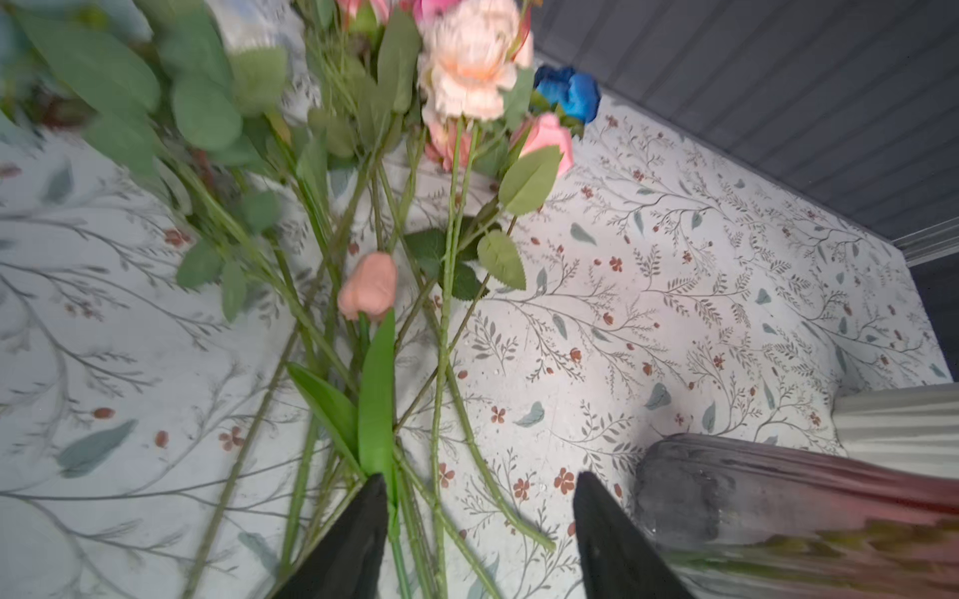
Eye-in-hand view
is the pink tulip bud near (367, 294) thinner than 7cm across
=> Yes.
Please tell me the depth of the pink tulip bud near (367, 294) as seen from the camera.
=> 0.203m.
